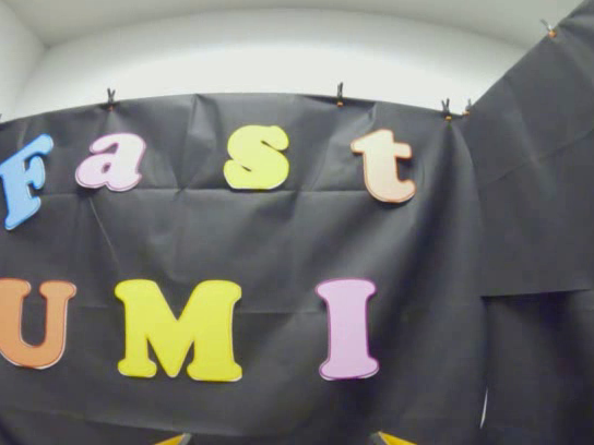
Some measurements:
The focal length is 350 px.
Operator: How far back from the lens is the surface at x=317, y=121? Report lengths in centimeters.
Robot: About 111.8 centimeters.
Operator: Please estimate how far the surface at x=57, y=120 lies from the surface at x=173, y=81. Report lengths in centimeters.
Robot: Around 47.0 centimeters.
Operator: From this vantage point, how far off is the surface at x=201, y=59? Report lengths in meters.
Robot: The camera is 1.228 meters from the surface at x=201, y=59.
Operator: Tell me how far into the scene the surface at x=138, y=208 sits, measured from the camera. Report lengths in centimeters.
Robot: 96.9 centimeters from the camera.
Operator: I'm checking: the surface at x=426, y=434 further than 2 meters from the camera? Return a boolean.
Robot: false
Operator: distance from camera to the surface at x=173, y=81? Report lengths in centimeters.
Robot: 117.3 centimeters.
